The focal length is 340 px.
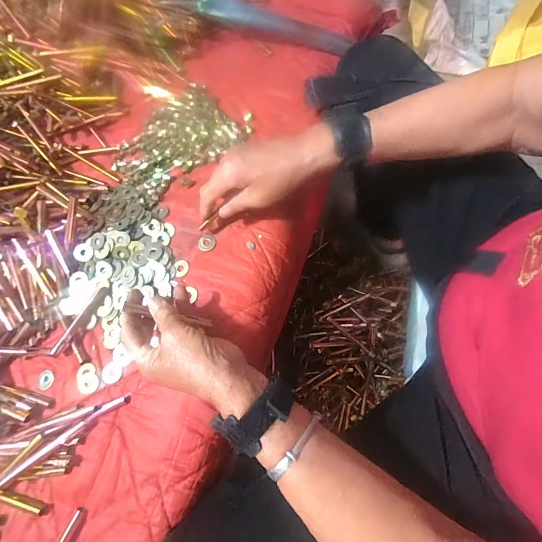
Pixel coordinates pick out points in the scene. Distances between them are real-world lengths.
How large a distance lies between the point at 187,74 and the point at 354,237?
1.629 feet

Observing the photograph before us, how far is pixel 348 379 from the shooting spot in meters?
0.643

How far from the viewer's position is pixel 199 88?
0.520m

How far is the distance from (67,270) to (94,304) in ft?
0.209

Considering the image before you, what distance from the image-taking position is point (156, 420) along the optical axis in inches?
13.77

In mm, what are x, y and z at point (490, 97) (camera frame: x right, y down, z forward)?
(193, -154, 298)

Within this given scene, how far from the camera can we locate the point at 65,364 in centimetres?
39.1

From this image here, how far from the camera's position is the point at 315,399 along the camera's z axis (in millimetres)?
630

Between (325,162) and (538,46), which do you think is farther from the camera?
(538,46)

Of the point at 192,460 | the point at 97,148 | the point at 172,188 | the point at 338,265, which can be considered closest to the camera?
the point at 192,460

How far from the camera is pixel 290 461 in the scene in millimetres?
260

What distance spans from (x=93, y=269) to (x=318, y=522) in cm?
35.6

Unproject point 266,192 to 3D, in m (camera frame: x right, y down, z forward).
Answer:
(-0.004, -0.082, 0.351)

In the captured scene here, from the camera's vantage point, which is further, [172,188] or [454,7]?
[454,7]

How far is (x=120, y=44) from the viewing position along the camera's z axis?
534 millimetres

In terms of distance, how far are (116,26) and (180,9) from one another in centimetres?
10.5

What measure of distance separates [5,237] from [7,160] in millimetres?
104

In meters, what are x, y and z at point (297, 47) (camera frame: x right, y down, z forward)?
(0.040, -0.338, 0.513)

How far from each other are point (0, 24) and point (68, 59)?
0.123m

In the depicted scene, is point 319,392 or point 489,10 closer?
point 319,392

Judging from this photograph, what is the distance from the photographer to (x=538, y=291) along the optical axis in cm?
24.3

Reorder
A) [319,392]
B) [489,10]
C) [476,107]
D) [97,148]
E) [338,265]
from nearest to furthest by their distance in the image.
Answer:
1. [476,107]
2. [97,148]
3. [319,392]
4. [338,265]
5. [489,10]

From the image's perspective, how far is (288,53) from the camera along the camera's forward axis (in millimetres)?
513
